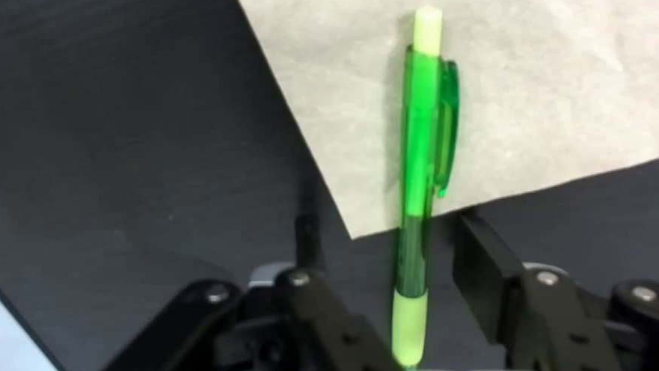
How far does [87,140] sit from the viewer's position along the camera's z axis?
149 millimetres

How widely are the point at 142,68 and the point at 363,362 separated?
0.092 meters

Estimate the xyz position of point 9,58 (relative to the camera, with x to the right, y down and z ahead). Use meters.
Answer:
(-0.082, -0.033, 0.135)

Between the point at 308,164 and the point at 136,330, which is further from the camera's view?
the point at 136,330

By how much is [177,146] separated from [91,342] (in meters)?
0.093

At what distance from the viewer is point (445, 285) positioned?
177 millimetres

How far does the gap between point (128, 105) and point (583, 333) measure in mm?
117

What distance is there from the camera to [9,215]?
163 millimetres

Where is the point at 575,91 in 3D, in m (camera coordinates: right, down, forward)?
(0.060, -0.023, 0.140)

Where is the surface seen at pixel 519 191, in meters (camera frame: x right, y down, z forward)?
(0.052, 0.002, 0.157)

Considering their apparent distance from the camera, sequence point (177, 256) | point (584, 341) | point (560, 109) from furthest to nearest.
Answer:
1. point (177, 256)
2. point (560, 109)
3. point (584, 341)

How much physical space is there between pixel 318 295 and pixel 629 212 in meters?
0.099

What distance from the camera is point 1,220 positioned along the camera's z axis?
0.164 m

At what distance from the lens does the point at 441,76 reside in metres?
0.133

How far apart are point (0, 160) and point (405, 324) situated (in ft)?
0.430

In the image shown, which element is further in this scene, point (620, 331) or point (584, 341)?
point (620, 331)

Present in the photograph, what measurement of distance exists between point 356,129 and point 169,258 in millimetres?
74

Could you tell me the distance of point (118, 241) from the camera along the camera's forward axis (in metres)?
0.169

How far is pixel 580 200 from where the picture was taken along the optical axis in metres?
0.160

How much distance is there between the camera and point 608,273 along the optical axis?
17.5 cm

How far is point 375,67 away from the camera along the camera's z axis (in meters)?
0.136

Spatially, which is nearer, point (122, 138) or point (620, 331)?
point (620, 331)

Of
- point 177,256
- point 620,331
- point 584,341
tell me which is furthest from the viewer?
point 177,256
